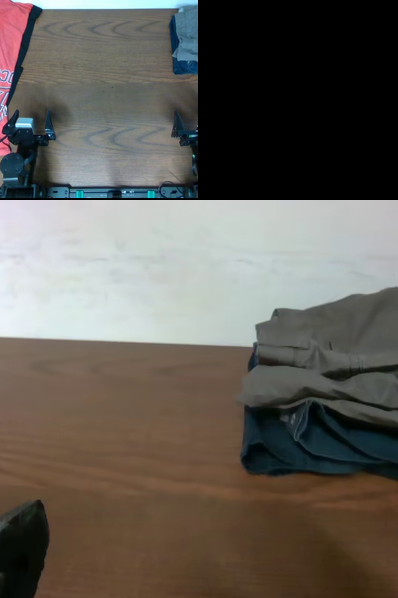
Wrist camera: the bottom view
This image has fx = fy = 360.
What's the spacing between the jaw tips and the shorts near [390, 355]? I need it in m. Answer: The shorts near [390, 355] is located 0.285 m from the end effector's fingertips.
